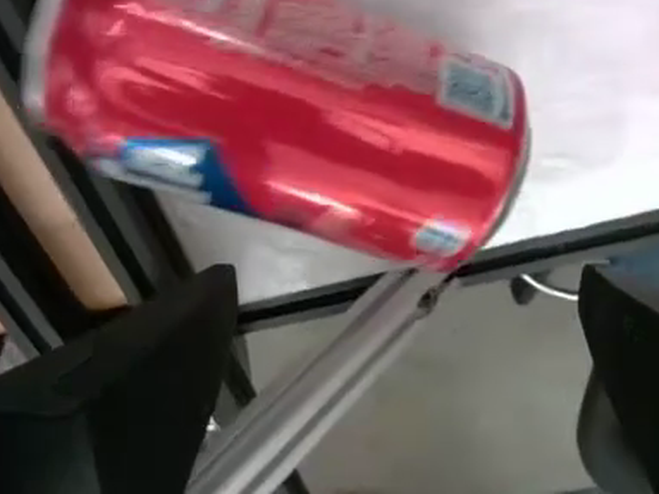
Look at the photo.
<question>Give the horizontal offset in the image from the fingertips to the red can at (x=281, y=100).</question>
<answer>Left: 1.1 inches.</answer>
<question>If we only count the gripper's forward direction, how far is the red can at (x=281, y=100) from the fingertips?</question>
<answer>About 1.3 inches.</answer>
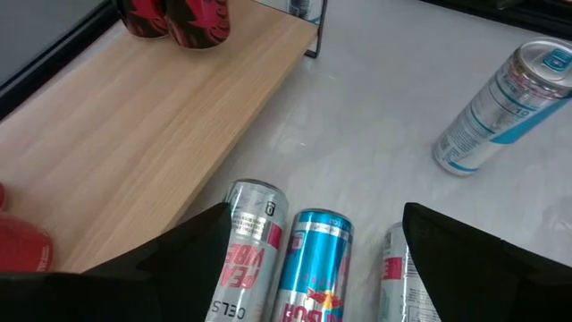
<question>Give the horizontal offset in the image from the fingertips to the pale blue-and-silver can at (x=500, y=107).</question>
<answer>Right: 6.4 inches.</answer>
<question>If we only count the gripper's forward direction, how far is the pale blue-and-silver can at (x=500, y=107) from the fingertips?</question>
<answer>About 5.4 inches.</answer>
